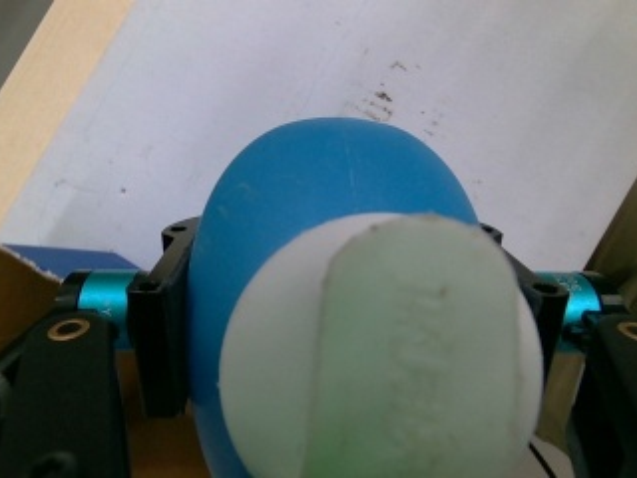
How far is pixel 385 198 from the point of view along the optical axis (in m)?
0.079

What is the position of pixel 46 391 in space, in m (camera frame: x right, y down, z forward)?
(-0.037, 0.021, 0.057)

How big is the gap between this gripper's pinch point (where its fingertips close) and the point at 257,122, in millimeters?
329

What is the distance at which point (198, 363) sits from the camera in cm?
8.3

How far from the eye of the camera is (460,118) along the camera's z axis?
0.417 meters

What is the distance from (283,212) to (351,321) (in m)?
0.028

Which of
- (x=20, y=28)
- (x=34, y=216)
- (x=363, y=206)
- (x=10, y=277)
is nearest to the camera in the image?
(x=363, y=206)

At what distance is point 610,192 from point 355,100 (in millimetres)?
250

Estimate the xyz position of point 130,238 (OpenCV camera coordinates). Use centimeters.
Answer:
(-18.3, -0.1, 40.8)

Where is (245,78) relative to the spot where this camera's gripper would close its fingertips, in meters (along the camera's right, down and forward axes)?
(-0.073, -0.158, 0.305)

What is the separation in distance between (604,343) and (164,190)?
0.396 metres

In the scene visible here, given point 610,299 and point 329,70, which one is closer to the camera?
point 610,299

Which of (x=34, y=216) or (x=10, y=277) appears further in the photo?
(x=34, y=216)

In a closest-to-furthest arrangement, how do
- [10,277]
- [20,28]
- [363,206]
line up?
[363,206]
[10,277]
[20,28]

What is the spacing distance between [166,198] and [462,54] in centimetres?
31.6

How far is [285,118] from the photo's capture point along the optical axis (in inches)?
16.34

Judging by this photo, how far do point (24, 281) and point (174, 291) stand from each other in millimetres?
290

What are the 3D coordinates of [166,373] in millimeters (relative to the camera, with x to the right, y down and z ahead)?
(-29, 26, 81)

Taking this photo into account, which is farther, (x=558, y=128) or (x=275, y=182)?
(x=558, y=128)

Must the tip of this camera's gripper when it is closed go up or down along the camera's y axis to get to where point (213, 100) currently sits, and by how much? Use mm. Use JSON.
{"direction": "up", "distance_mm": 137}

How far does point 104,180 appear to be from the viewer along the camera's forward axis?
0.411 meters

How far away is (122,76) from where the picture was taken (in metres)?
0.416

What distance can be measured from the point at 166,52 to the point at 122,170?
12.4 cm

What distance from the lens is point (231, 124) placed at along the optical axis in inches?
16.32

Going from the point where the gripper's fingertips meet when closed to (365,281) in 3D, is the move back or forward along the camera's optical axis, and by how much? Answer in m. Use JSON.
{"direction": "back", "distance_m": 0.055}

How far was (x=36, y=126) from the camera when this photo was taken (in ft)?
1.401

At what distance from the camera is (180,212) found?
41.0 centimetres
